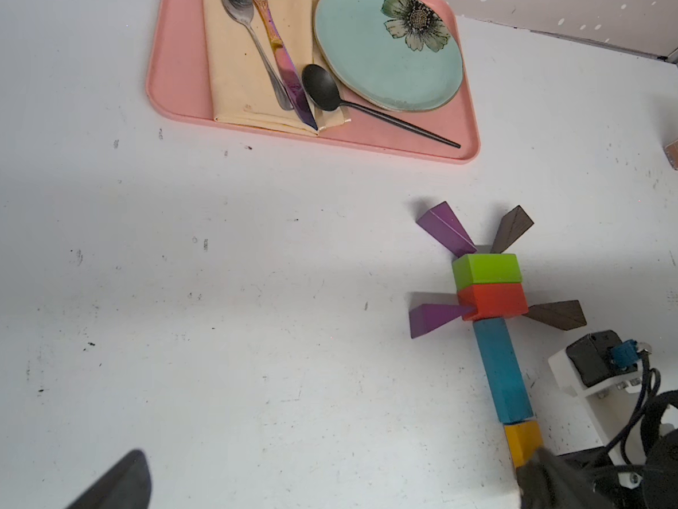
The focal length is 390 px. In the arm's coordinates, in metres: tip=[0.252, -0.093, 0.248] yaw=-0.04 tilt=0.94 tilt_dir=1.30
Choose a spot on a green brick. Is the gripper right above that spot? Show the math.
Green brick: pixel (477, 267)
Where the gripper would land: (245, 449)
Error right in the picture ≈ 0.212 m
Error up in the picture ≈ 0.154 m
Picture right, in the arm's axes = (cos(yaw), sin(yaw)) = (cos(-0.04), sin(-0.04)) = (0.999, -0.040)
Picture up, in the arm's axes = (-sin(yaw), cos(yaw)) = (0.040, 0.999)
Move = error right × picture right + error up × picture up = 0.212 × (0.999, -0.040) + 0.154 × (0.040, 0.999) = (0.218, 0.145) m
Target = tip + move = (0.252, -0.093) + (0.218, 0.145) = (0.470, 0.052) m
Length of the move = √(0.218² + 0.145²) = 0.262 m
Lined up (within 0.02 m)? 0.262 ≥ 0.02, so no
